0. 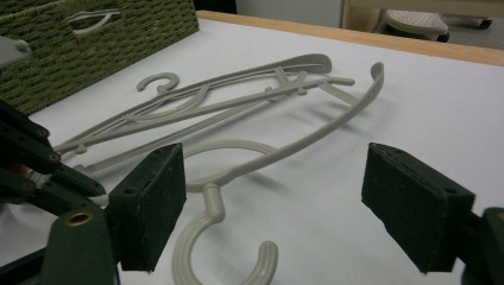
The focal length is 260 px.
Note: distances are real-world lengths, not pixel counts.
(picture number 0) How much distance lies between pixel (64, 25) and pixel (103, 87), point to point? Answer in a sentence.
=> Pixel (64, 25) and pixel (103, 87) are 9.7 centimetres apart.
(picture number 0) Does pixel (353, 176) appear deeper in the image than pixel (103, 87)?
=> No.
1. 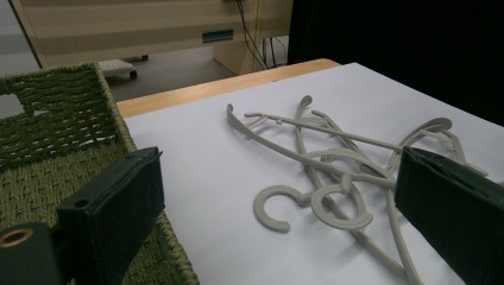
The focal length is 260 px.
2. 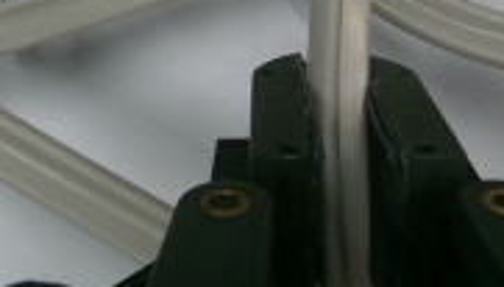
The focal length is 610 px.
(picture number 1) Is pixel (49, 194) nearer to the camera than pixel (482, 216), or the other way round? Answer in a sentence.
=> Out of pixel (482, 216) and pixel (49, 194), closest to the camera is pixel (482, 216).
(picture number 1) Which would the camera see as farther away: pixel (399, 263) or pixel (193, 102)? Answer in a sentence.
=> Of pixel (399, 263) and pixel (193, 102), the more distant from the viewpoint is pixel (193, 102).
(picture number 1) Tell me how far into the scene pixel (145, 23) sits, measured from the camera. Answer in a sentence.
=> From the lens, pixel (145, 23) is about 131.6 centimetres away.
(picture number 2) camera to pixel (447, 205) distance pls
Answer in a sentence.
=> By my estimate, pixel (447, 205) is 7.0 centimetres from the camera.
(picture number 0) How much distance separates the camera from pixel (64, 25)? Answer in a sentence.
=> Pixel (64, 25) lies at roughly 37.2 centimetres from the camera.
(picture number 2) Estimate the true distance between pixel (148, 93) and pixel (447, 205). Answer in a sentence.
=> The real-world distance between pixel (148, 93) and pixel (447, 205) is approximately 7.7 centimetres.
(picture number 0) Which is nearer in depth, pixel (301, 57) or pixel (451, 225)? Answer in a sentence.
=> Measured from the camera, the closer of pixel (301, 57) and pixel (451, 225) is pixel (451, 225).
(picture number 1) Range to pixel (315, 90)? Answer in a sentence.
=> The camera's distance to pixel (315, 90) comes out to 55.7 centimetres.
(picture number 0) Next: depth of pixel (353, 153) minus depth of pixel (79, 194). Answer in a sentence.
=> Measured from the camera, pixel (353, 153) sits behind pixel (79, 194) by 5.0 centimetres.
